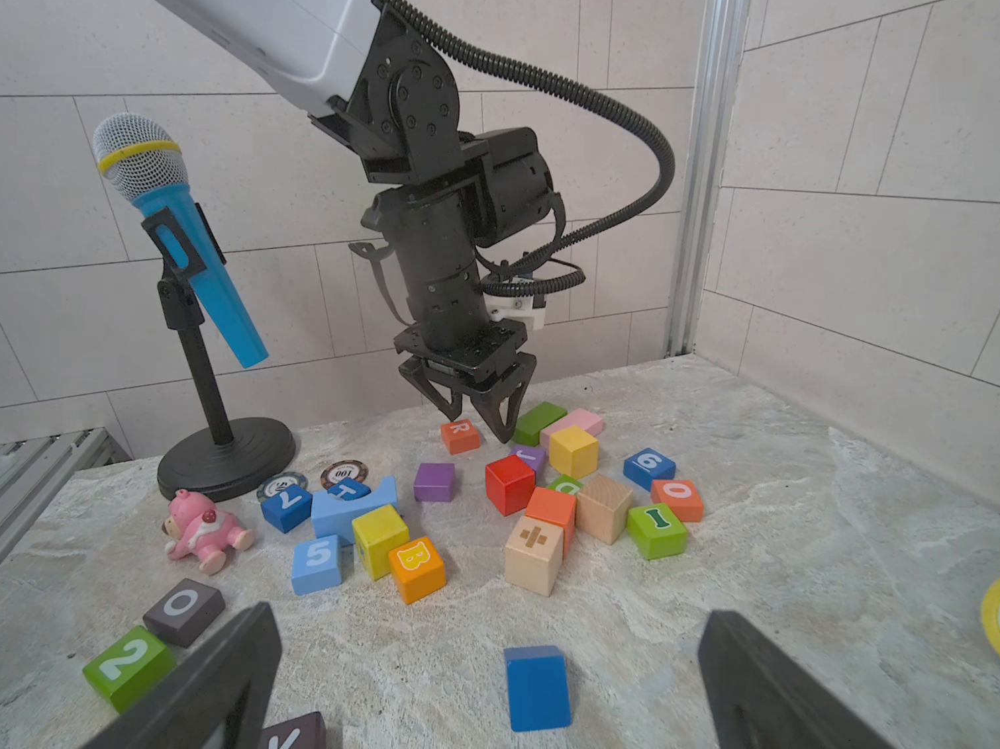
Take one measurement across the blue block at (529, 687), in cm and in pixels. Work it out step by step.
Actual span ≈ 3.1 cm
Opposite edges: (508, 690), (567, 684)
Apparent span = √((567 − 508)² + (690 − 684)²) = 59 px
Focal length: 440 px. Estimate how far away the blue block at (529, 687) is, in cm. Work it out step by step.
Depth = focal length × actual span ÷ apparent span = 440 × 3.1 ÷ 59 = 23.1 cm
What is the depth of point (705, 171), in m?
0.564
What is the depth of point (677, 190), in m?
0.595
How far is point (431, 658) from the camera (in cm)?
26.0
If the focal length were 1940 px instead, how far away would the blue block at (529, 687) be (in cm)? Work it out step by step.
Depth = focal length × actual span ÷ apparent span = 1940 × 3.1 ÷ 59 = 101.9 cm
